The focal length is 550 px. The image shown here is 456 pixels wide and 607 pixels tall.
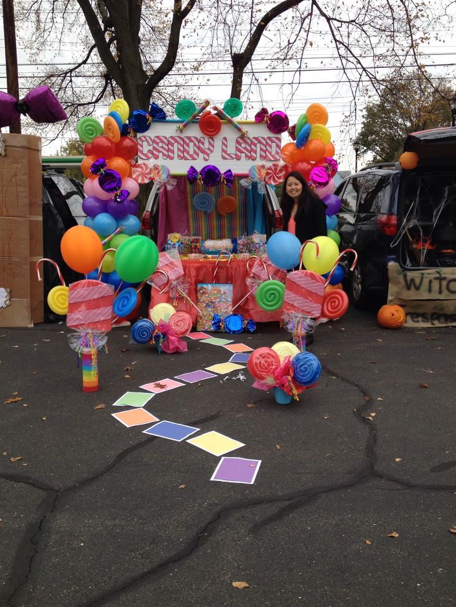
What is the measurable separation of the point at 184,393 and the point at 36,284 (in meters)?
3.79

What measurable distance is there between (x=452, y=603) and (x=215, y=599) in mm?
956

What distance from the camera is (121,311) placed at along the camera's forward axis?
548 cm

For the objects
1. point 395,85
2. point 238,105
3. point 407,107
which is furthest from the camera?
point 407,107

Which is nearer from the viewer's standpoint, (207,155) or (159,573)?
(159,573)

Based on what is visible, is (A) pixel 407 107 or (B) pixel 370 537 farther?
(A) pixel 407 107

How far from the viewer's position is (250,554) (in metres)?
2.54

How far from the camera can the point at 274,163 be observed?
711 centimetres

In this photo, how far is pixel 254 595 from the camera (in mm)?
2269

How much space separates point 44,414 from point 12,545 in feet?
5.82

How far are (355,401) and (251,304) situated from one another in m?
2.78

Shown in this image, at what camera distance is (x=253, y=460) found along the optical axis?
3.49 m

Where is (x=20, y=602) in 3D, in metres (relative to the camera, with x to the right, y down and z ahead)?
(-0.85, 1.22, 2.24)

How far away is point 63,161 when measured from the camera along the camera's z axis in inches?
546

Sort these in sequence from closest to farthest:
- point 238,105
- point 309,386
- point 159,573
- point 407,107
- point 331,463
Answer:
1. point 159,573
2. point 331,463
3. point 309,386
4. point 238,105
5. point 407,107

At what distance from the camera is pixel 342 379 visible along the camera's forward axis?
203 inches

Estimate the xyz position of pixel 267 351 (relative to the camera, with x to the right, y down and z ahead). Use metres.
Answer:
(0.30, 0.37, 4.26)

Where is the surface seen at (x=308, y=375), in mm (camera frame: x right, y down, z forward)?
(613, 549, 4218)

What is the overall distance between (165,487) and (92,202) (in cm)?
473

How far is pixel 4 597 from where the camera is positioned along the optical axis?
227 centimetres

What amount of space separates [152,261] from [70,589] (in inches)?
126

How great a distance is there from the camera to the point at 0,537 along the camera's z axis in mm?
2694
